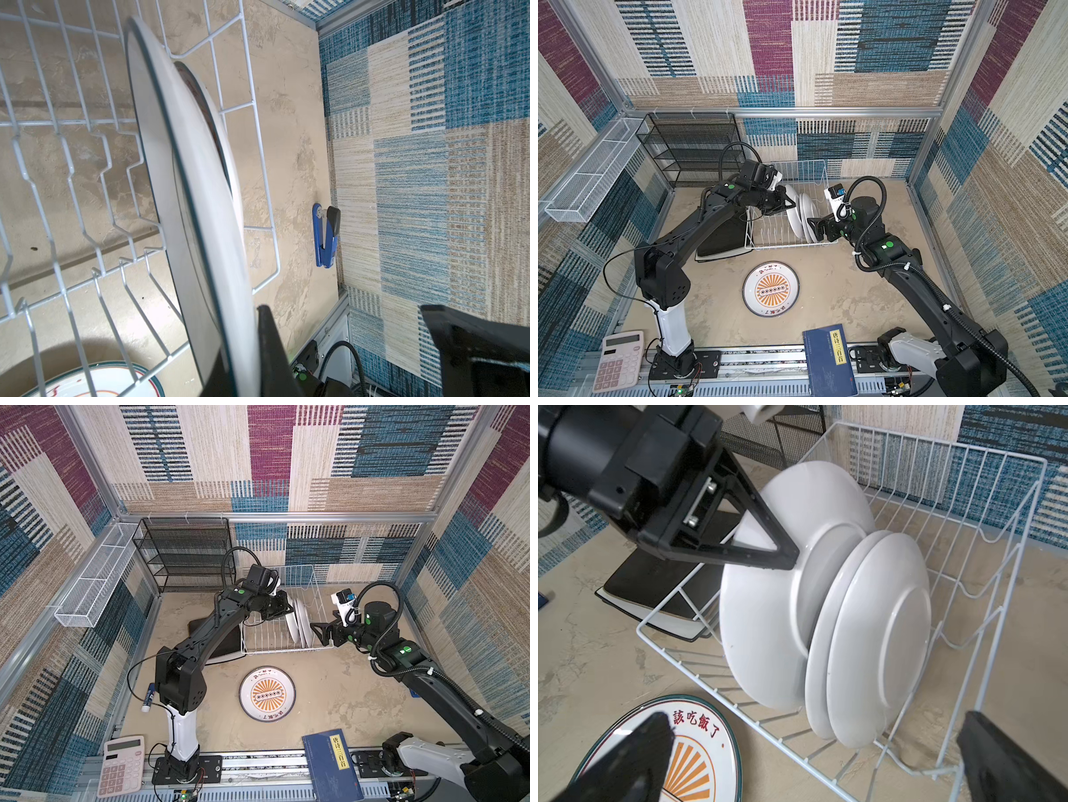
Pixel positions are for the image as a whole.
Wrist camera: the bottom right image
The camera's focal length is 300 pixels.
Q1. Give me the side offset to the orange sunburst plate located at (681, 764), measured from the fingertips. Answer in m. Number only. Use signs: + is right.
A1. -0.152

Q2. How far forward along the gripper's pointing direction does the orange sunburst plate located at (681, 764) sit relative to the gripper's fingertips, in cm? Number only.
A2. 14.6

